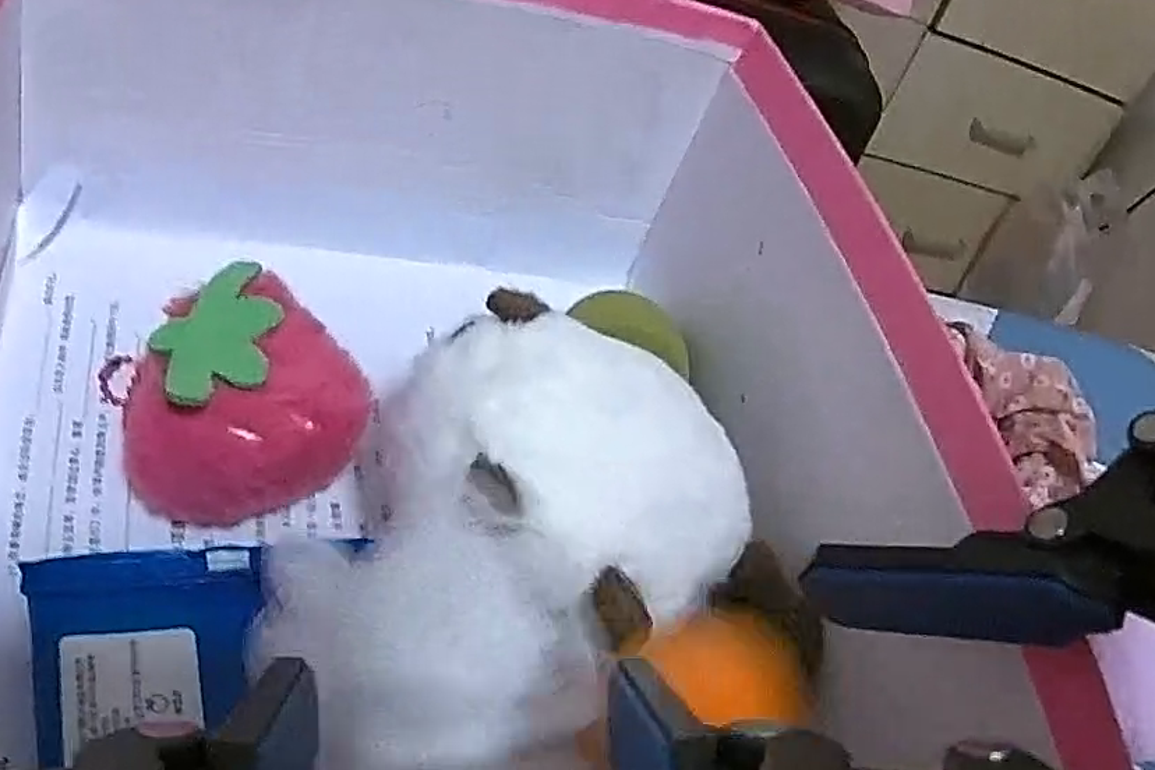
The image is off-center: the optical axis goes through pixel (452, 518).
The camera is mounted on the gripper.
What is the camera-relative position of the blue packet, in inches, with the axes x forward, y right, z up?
(8.3, -2.6, -1.8)
